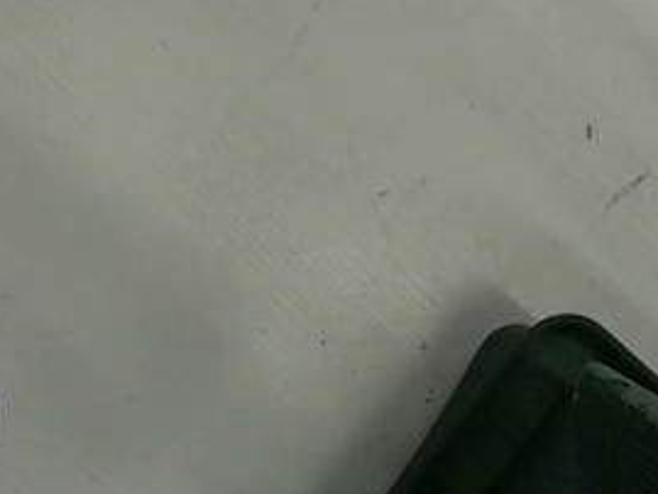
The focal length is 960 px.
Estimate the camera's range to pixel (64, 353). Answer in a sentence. The distance between the lens and pixel (64, 353) is 11.9 inches.
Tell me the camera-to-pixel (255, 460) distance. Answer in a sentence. The z-distance from the camera to pixel (255, 460) is 12.3 inches.
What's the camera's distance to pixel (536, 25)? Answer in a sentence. Measured from the camera, pixel (536, 25) is 13.0 inches away.
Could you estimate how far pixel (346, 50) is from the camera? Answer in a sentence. The depth of pixel (346, 50) is 12.6 inches.
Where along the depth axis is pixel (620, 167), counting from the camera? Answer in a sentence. Relative to the camera, pixel (620, 167) sits at a depth of 13.2 inches.
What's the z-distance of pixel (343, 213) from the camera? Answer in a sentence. Relative to the camera, pixel (343, 213) sits at a depth of 12.5 inches.
